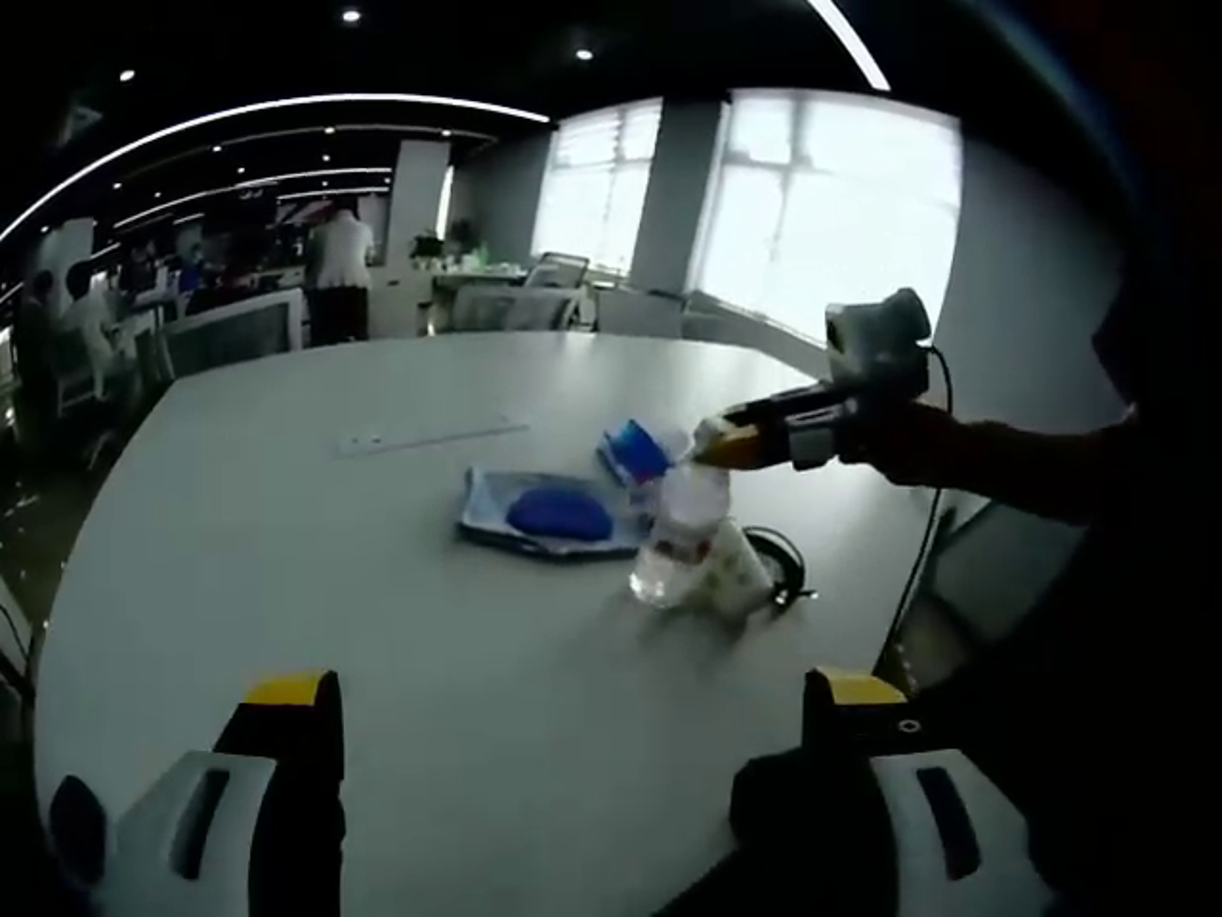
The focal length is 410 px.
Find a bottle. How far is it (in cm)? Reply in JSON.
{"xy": [694, 495], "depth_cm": 31.0}
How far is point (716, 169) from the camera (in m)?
2.100
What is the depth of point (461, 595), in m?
0.332
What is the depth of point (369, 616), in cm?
29.4
